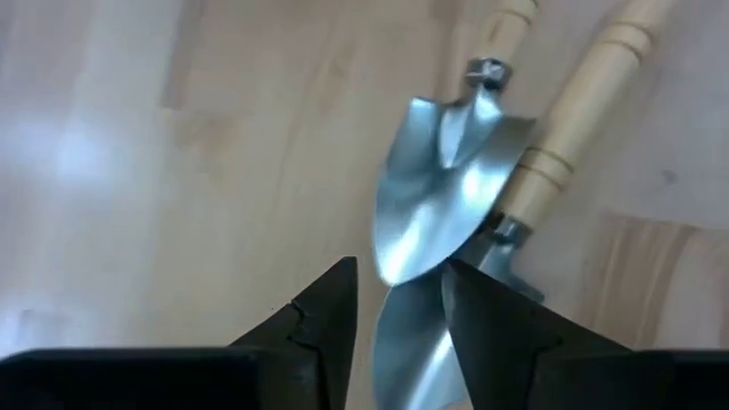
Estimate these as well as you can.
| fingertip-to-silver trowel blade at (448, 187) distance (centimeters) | 3.2 |
